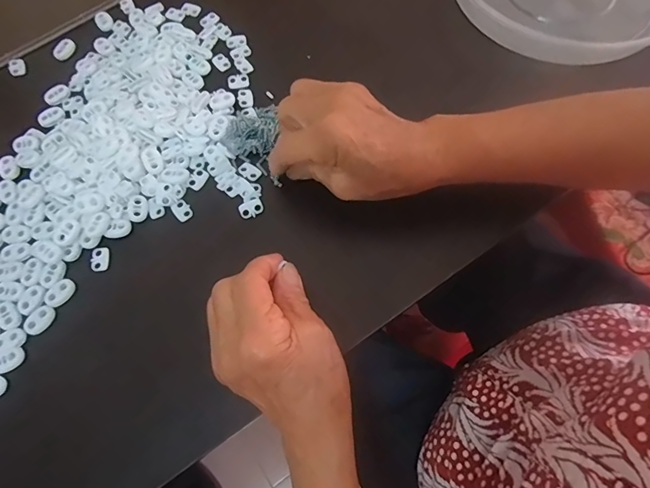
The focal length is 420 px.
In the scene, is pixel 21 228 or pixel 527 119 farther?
pixel 21 228

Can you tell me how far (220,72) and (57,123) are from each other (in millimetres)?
150

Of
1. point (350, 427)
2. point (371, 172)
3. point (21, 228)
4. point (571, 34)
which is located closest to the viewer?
point (350, 427)

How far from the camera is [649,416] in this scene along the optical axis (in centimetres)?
21.4

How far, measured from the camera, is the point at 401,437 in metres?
0.430

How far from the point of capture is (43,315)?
1.000 feet

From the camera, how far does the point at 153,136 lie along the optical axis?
34.9cm

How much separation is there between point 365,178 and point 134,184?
0.189 metres

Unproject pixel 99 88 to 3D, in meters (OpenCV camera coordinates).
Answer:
(-0.203, -0.140, 0.373)

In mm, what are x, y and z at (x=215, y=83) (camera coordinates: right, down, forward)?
(-100, -146, 379)

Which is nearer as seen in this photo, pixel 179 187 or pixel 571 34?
pixel 179 187

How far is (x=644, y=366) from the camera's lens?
239mm

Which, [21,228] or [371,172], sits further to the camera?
[21,228]

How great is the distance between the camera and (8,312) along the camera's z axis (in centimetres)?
30.6

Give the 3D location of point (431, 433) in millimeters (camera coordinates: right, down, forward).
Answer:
(98, 174, 382)

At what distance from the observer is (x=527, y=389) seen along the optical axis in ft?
1.110

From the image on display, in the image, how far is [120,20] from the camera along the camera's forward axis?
1.338ft

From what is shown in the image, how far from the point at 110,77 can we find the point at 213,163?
0.138 metres

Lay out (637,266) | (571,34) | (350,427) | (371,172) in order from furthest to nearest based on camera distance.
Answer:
(637,266) → (571,34) → (371,172) → (350,427)

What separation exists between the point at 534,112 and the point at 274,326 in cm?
21.8

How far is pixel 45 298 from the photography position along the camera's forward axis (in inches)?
12.15

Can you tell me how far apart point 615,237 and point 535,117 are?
1.623 feet

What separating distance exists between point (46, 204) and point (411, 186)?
0.288m
